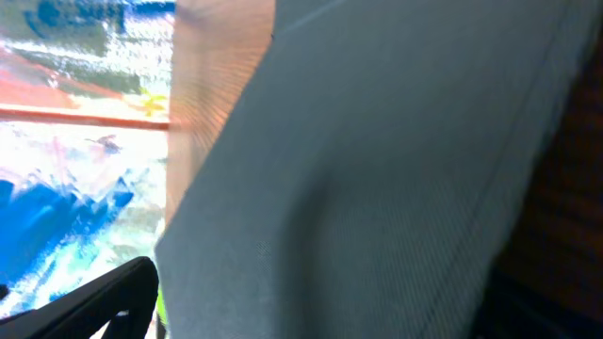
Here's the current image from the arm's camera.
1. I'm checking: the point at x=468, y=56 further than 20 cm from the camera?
nope
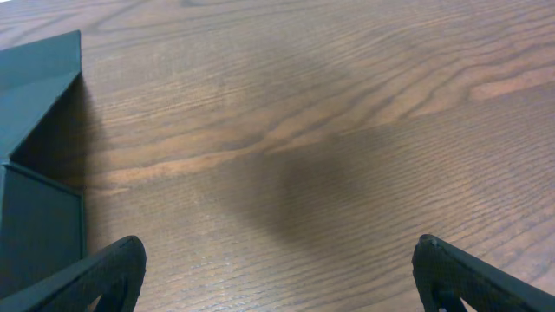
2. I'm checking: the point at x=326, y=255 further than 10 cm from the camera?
yep
